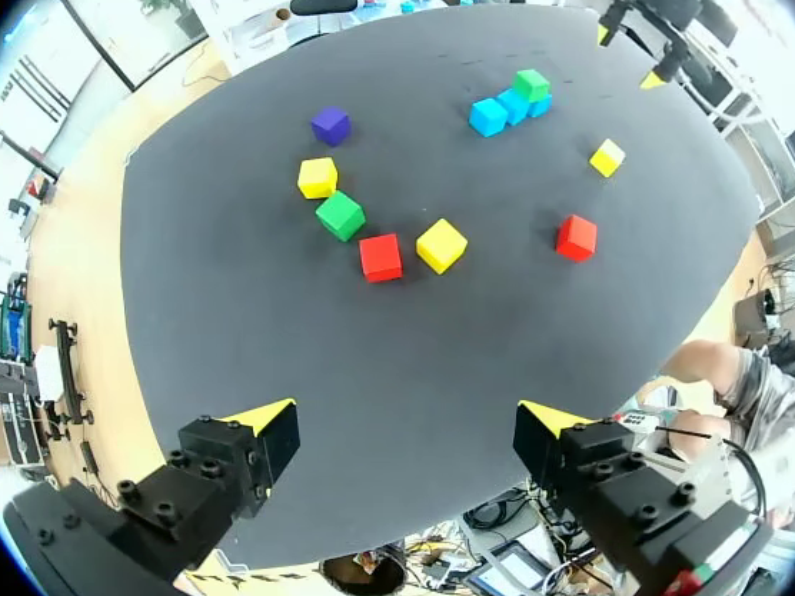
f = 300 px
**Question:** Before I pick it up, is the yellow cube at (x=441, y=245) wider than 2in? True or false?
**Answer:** false

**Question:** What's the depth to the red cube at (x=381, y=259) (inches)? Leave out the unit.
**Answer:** 9.4

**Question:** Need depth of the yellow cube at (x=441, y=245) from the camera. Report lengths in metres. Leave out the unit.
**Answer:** 0.240

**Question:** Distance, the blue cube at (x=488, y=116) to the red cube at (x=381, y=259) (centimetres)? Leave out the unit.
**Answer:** 19.8

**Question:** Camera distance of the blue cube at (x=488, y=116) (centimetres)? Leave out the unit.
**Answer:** 27.3

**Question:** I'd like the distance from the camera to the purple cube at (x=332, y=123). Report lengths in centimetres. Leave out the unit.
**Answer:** 27.6

